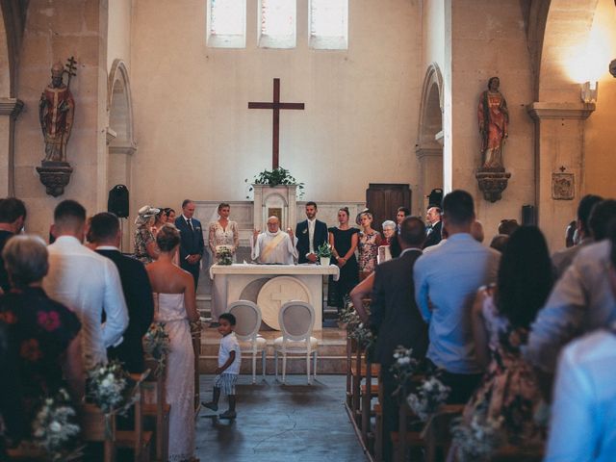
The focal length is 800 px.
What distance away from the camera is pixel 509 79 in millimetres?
10008

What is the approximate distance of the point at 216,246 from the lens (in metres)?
11.0

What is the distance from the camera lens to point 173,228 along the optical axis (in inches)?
196

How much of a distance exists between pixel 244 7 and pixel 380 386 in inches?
475

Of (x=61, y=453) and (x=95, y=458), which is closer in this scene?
(x=61, y=453)

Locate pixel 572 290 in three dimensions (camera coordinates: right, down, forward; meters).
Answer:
(0.80, 0.18, 2.42)

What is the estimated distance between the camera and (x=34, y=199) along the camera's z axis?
32.6 feet

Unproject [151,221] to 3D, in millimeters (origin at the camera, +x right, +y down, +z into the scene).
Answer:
(-1738, -102, 8906)

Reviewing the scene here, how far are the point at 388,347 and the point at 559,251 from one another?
1.16 metres

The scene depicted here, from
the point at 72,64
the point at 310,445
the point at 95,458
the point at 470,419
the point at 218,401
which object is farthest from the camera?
the point at 72,64

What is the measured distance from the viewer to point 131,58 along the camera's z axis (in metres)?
15.2

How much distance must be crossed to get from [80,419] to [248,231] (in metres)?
10.3

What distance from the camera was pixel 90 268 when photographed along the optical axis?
150 inches

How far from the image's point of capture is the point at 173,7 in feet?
50.2

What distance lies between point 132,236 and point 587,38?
877 centimetres

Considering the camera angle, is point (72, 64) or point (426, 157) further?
point (426, 157)

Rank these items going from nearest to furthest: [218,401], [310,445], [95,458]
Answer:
[95,458], [310,445], [218,401]

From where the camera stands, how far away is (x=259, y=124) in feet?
50.4

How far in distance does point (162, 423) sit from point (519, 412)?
2.41 m

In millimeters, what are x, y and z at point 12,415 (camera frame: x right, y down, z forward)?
(-977, 609, 2646)

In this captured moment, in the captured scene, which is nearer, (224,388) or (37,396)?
(37,396)

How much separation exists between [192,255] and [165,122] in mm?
5168

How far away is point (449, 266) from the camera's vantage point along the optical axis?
385 cm
